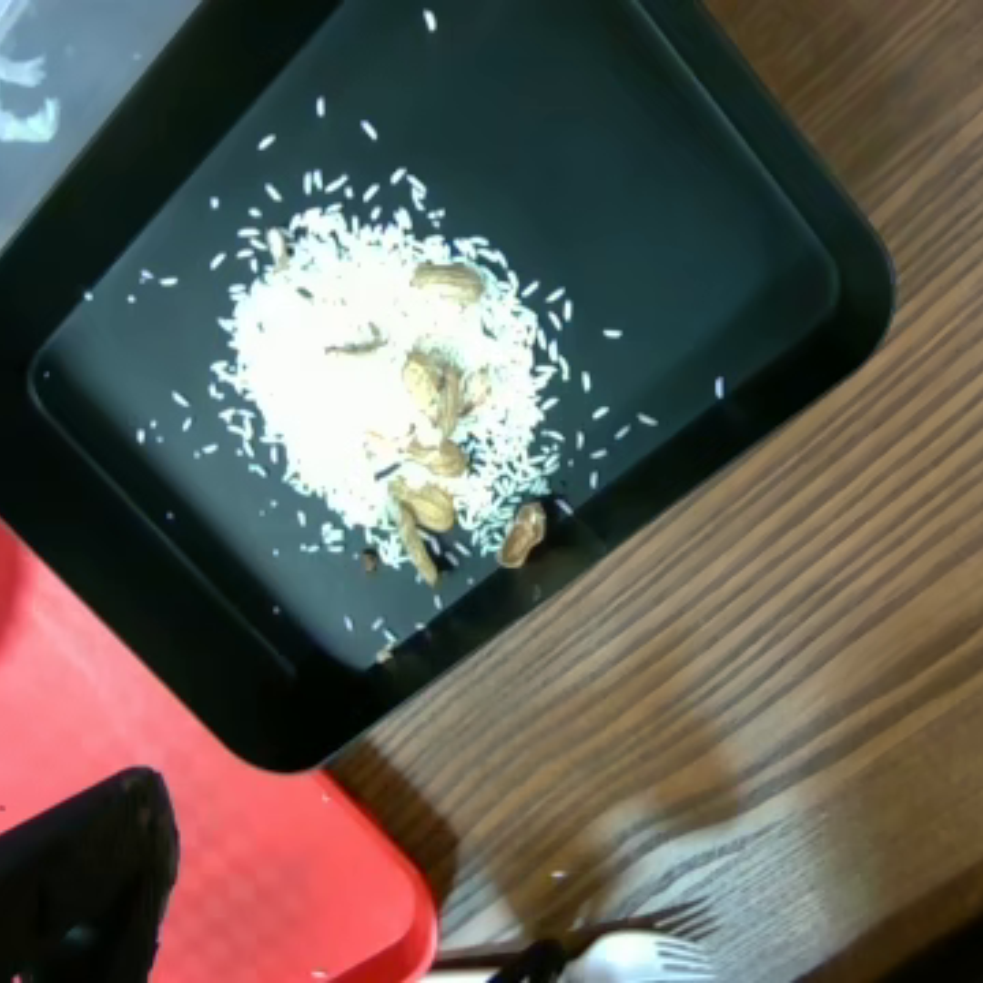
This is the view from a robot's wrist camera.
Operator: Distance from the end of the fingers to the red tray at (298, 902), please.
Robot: 34.5 centimetres
